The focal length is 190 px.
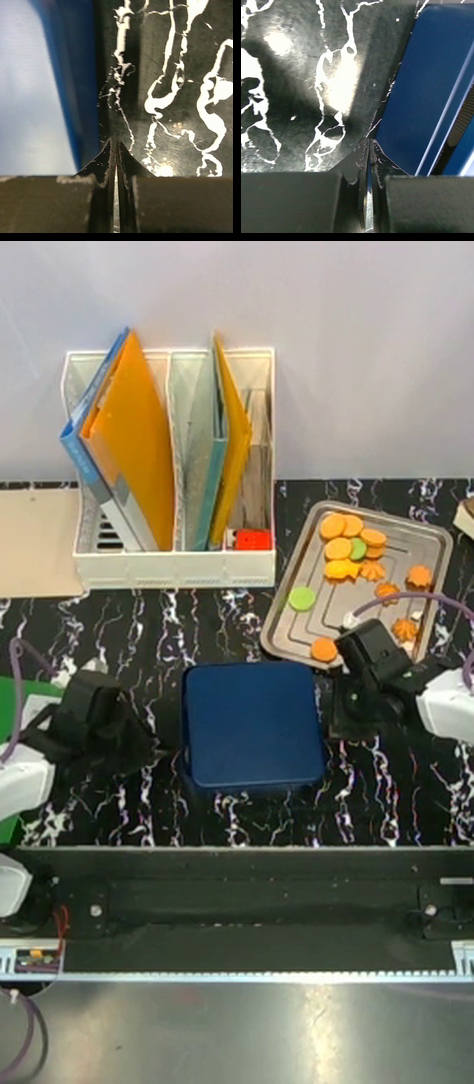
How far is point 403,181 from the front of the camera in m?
0.033

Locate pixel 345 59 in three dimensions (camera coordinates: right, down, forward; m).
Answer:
(-0.008, -0.038, 0.126)

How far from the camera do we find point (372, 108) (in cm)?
15.7

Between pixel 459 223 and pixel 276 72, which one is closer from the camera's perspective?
pixel 459 223

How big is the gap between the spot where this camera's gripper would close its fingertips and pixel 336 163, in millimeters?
36

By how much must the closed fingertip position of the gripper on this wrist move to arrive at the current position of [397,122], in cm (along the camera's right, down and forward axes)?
(2.3, -1.6, 0.3)

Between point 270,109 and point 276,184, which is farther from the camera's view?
point 270,109

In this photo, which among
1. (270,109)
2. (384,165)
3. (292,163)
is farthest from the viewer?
(292,163)

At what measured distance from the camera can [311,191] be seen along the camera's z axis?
3.3 centimetres

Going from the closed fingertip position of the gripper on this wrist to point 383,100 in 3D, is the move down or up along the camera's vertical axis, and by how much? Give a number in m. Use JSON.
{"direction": "up", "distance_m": 0.034}

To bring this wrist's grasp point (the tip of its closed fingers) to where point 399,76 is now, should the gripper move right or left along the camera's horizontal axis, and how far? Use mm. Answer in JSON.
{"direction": "right", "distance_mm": 24}

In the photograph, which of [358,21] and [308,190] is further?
[358,21]

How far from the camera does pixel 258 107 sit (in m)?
0.110

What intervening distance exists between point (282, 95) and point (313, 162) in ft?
0.192

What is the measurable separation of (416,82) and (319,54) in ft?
0.235

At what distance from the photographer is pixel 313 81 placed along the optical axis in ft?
0.398

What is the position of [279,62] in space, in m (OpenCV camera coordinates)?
(-0.042, -0.029, 0.107)

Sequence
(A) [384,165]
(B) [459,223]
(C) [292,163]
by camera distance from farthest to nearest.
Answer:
1. (C) [292,163]
2. (A) [384,165]
3. (B) [459,223]

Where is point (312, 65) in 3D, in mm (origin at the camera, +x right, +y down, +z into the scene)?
(-27, -31, 117)

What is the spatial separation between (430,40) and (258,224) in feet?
0.456

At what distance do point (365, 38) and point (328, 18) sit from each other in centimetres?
2.8

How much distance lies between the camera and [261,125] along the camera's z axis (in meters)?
0.115

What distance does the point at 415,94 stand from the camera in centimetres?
13.9

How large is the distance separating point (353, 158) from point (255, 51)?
74 mm

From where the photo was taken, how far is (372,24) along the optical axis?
0.126 meters

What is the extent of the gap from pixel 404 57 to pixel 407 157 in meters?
0.079

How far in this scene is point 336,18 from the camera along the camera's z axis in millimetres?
113
